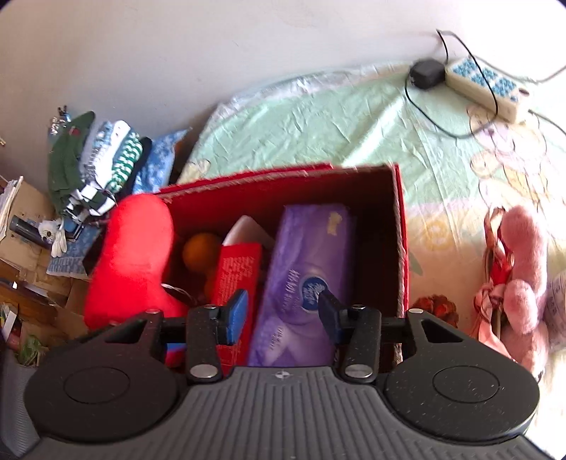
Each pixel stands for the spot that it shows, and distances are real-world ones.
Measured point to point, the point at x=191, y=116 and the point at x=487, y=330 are 74.3 centimeters apart.
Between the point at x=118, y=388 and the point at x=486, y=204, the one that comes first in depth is the point at x=118, y=388.
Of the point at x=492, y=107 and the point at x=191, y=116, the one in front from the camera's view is the point at x=492, y=107.
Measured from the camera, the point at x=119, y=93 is 56.5 centimeters away.
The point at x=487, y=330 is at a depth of 14.6 centimeters.
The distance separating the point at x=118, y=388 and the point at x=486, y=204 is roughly 34.9 centimeters.
